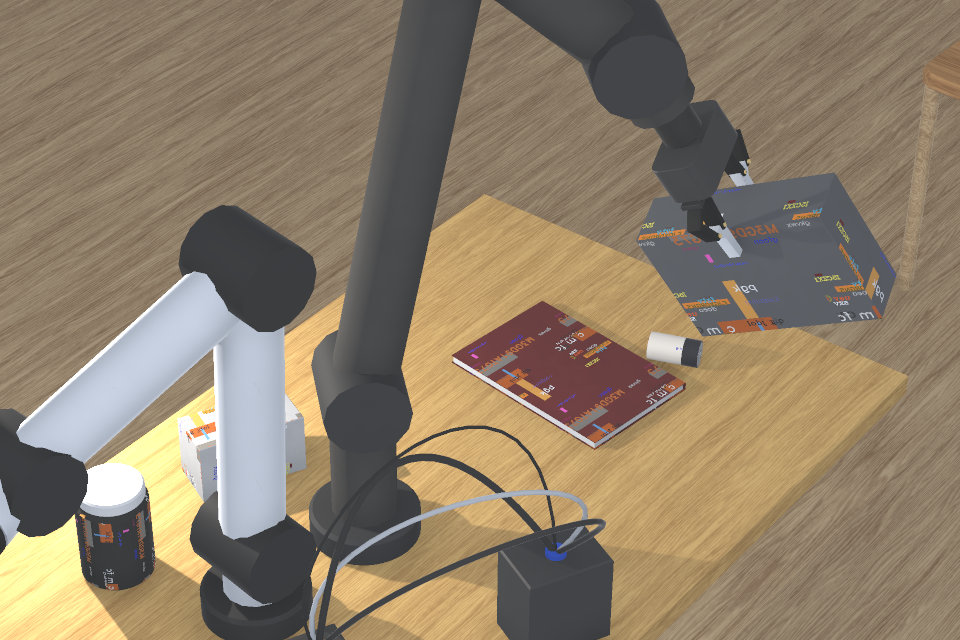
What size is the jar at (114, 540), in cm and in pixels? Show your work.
Actual size ~ 13.3 cm
Endpoints: (107, 463), (120, 589)
Apparent size = sqrt((120 - 107)**2 + (589 - 463)**2) = 127 px
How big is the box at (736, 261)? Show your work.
Actual size ~ 22.8 cm
Endpoints: (659, 273), (876, 242)
Apparent size = sqrt((876 - 659)**2 + (273 - 242)**2) = 219 px
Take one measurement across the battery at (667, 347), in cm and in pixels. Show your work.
Actual size ~ 6.3 cm
Endpoints: (648, 344), (701, 354)
Apparent size = sqrt((701 - 648)**2 + (354 - 344)**2) = 54 px
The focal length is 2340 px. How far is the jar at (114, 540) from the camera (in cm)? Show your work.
Depth = focal length * actual size / apparent size = 2340 * 13.3 / 127 = 245.1 cm
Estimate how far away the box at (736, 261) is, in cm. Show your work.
Depth = focal length * actual size / apparent size = 2340 * 22.8 / 219 = 243.6 cm
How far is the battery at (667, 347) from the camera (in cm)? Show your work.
Depth = focal length * actual size / apparent size = 2340 * 6.3 / 54 = 273.0 cm
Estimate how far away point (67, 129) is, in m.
4.745
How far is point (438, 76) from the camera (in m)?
2.164
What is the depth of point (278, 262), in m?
2.133
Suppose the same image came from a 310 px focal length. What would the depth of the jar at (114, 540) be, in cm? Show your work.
Depth = focal length * actual size / apparent size = 310 * 13.3 / 127 = 32.5 cm
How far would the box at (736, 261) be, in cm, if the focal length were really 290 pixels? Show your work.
Depth = focal length * actual size / apparent size = 290 * 22.8 / 219 = 30.2 cm
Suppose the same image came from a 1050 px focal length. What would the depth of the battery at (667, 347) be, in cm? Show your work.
Depth = focal length * actual size / apparent size = 1050 * 6.3 / 54 = 122.5 cm
